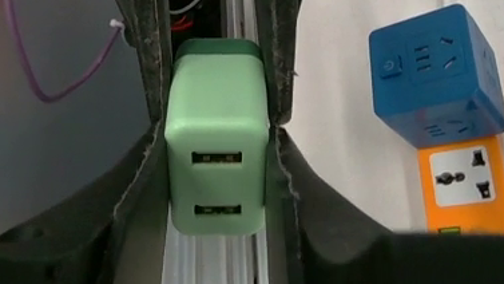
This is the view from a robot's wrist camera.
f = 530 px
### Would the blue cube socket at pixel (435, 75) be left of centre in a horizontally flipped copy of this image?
yes

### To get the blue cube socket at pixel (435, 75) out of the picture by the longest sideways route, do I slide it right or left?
left

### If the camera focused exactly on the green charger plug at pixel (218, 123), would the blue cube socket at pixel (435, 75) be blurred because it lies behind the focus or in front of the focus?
behind the focus

